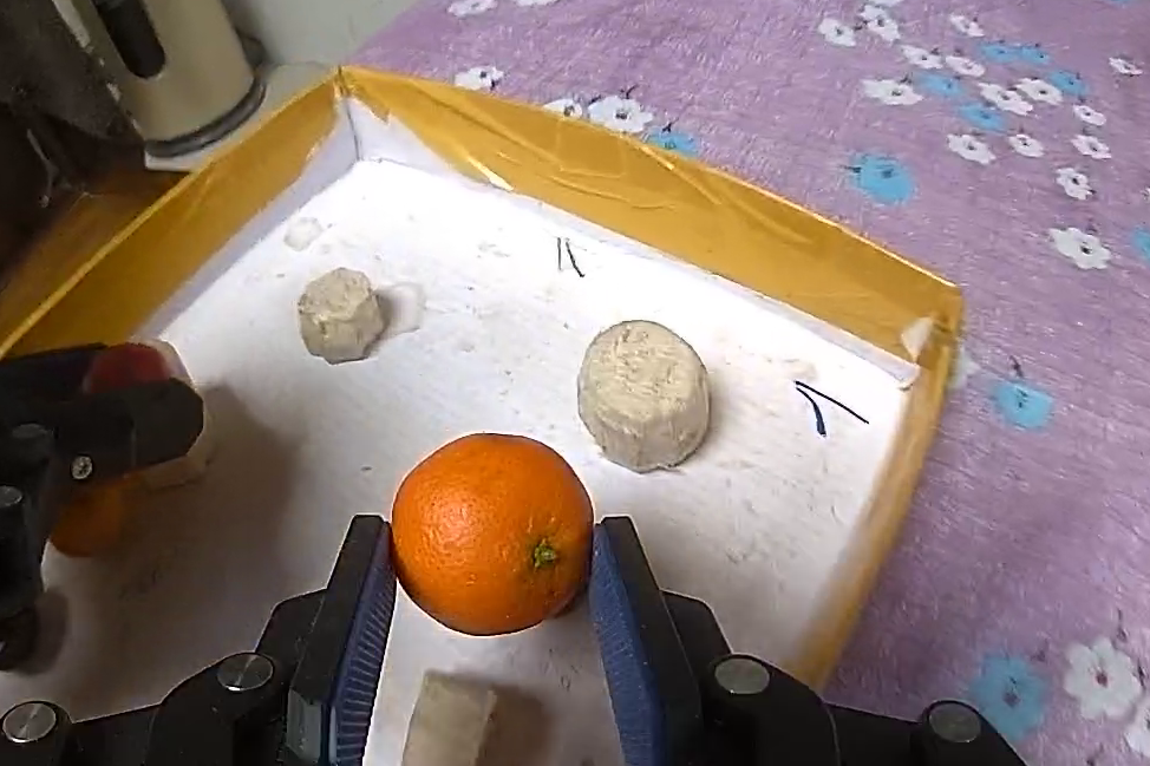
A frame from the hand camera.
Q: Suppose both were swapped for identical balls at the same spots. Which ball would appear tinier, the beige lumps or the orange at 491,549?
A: The beige lumps.
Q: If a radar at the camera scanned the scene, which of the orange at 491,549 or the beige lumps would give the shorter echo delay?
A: The orange.
